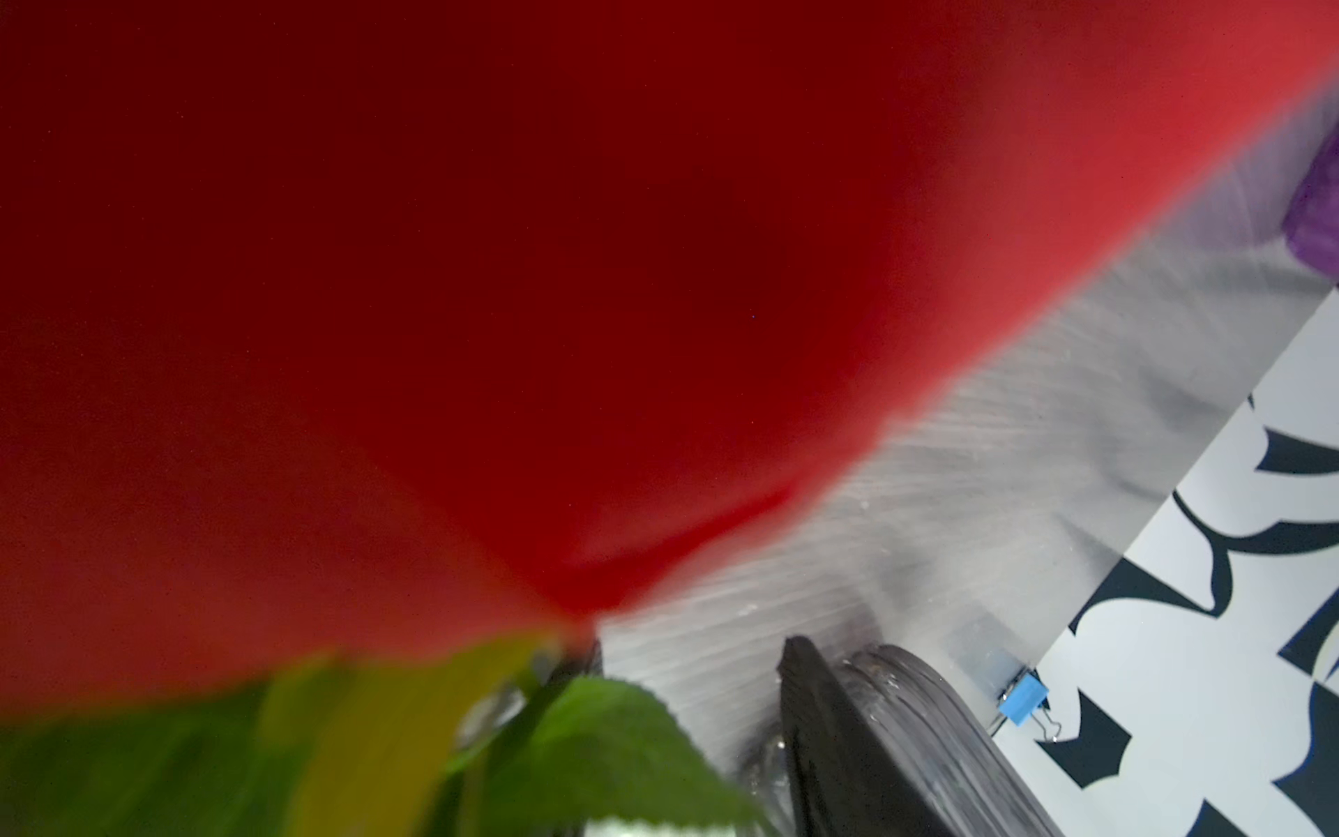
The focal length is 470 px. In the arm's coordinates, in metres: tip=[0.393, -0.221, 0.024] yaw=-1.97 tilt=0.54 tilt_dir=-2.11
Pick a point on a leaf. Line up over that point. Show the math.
Leaf: at (602, 747)
Going straight down, the gripper lands at: (652, 618)
Gap right in the picture ~ -0.021 m
Gap up in the picture ~ 0.011 m (measured parallel to the ground, though from here the point appears below the landing spot)
Picture right, in the arm's axes = (cos(yaw), sin(yaw)) = (cos(-1.97), sin(-1.97)) = (-0.389, -0.921)
Picture up, in the arm's axes = (-sin(yaw), cos(yaw)) = (0.921, -0.389)
Move = gap right * picture right + gap up * picture up = -0.021 * (-0.389, -0.921) + 0.011 * (0.921, -0.389) = (0.018, 0.015) m
Goal = tip + move = (0.393, -0.221) + (0.018, 0.015) = (0.411, -0.206) m
Length of the move = sqrt(0.018**2 + 0.015**2) = 0.023 m
Lined up to begin with (within 0.02 m)? 0.023 >= 0.02, so no
